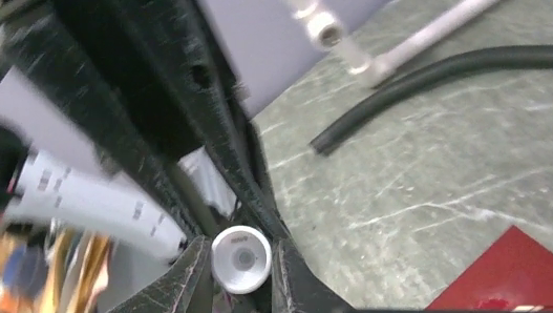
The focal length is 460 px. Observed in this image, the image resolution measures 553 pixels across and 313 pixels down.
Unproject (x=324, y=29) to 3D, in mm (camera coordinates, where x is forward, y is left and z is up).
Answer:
(558, -57, 150)

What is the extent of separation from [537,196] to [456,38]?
0.838 ft

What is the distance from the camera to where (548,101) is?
51.1cm

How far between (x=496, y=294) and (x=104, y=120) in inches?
16.79

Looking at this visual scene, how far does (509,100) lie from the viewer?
0.539 m

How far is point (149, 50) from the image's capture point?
15.5 cm

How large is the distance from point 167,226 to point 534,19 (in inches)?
19.95

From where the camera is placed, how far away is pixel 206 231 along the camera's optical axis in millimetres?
171

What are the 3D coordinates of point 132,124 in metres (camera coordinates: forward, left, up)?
(0.163, 0.052, 0.011)

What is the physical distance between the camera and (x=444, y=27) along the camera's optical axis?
0.626 metres

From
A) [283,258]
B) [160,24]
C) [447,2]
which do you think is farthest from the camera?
[447,2]

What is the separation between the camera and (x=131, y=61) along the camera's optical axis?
16.0 centimetres

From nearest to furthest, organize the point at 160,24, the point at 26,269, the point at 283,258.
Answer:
the point at 283,258
the point at 160,24
the point at 26,269

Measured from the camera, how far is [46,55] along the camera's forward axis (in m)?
0.145

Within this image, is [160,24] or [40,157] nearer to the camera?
[160,24]

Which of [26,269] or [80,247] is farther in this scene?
[26,269]

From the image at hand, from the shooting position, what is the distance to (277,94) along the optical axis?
2.717 ft

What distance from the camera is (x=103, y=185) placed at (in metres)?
0.505

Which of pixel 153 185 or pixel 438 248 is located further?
pixel 438 248

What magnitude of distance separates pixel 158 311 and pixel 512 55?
1.844 feet

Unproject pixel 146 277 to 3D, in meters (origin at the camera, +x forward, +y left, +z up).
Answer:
(0.804, 0.236, -0.220)

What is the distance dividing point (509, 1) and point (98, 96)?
1.975 feet

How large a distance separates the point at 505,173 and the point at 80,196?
0.461 metres
